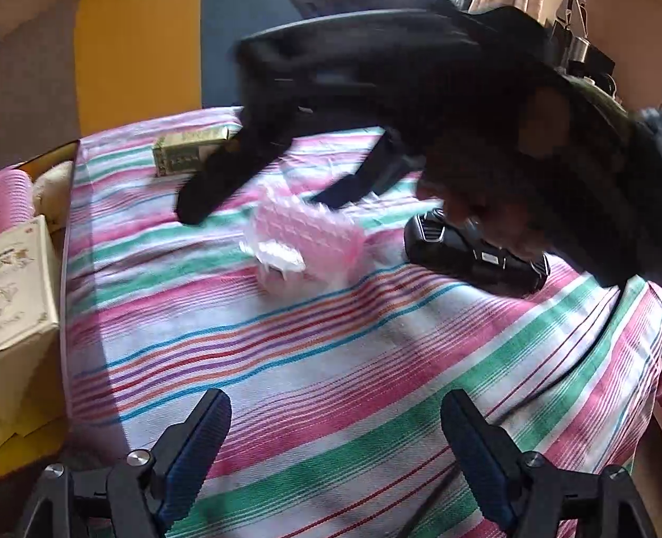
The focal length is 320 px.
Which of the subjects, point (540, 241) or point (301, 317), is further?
point (301, 317)

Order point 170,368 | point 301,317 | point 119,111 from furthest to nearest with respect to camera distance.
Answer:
1. point 119,111
2. point 301,317
3. point 170,368

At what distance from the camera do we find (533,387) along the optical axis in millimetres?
142

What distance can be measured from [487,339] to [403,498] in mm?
101

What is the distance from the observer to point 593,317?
0.191m

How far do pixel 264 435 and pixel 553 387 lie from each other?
0.512 feet

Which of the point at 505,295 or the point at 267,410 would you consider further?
the point at 505,295

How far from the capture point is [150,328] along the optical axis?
145 millimetres

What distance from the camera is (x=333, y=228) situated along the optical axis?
168 mm

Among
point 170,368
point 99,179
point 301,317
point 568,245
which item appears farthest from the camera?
point 99,179

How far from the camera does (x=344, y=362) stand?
0.481 feet

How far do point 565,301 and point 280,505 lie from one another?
0.233 metres

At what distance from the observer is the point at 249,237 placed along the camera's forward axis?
0.572 ft

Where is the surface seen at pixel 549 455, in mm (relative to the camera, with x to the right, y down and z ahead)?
(110, 90, 114)

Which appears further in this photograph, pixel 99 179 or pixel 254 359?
pixel 99 179

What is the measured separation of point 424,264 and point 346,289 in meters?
0.056

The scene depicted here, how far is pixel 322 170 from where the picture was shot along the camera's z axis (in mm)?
289

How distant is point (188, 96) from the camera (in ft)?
2.485

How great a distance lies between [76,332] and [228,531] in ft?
0.312

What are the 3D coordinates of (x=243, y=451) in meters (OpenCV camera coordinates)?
(-0.035, 0.071, 0.109)

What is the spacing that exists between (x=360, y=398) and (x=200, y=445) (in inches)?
2.90

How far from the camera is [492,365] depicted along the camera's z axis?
0.496ft

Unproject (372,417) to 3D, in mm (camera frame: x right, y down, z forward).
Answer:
(18, 63, 127)
